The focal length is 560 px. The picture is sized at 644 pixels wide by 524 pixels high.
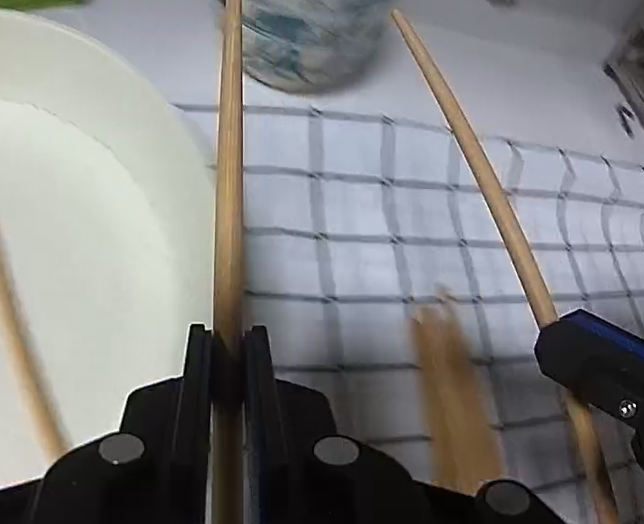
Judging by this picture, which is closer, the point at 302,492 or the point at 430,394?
the point at 302,492

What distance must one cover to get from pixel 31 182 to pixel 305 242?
0.151m

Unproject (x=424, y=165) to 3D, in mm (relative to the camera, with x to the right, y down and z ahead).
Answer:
(66, -60, 348)

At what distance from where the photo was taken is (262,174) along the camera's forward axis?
317 millimetres

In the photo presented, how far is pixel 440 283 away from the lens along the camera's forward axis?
1.057 ft

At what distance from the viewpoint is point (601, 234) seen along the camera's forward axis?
0.390 metres

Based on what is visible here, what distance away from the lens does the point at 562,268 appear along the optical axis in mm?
362

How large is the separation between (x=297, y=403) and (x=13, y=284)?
0.185 metres

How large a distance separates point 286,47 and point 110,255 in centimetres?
16.3

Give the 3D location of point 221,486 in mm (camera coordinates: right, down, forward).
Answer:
(-20, 49, 112)

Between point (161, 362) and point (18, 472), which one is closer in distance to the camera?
point (18, 472)

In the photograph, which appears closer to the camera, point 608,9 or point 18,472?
point 18,472

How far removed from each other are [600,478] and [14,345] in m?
0.229

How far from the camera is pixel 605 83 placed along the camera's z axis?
0.526 meters

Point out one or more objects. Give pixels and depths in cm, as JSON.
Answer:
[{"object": "round cream-white tub", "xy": [138, 84], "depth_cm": 23.3}]

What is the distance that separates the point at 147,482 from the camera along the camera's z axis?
7.5 cm

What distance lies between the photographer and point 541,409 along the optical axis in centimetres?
30.0

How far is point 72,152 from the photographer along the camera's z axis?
0.266m
